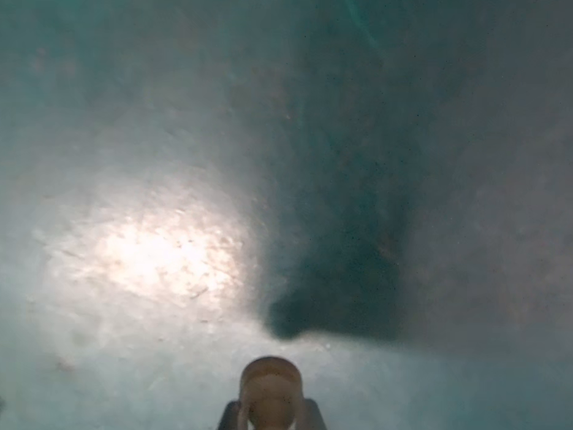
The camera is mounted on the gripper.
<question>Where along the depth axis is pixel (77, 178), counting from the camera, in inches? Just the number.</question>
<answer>4.4</answer>
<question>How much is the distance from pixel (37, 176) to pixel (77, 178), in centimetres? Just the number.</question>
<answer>1.2</answer>
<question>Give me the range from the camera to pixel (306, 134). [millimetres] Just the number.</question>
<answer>105</answer>
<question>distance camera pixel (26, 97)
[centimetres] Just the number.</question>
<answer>10.6</answer>
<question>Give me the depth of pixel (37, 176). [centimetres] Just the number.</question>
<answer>11.2</answer>
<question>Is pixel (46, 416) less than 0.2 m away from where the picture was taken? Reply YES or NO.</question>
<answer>YES.</answer>
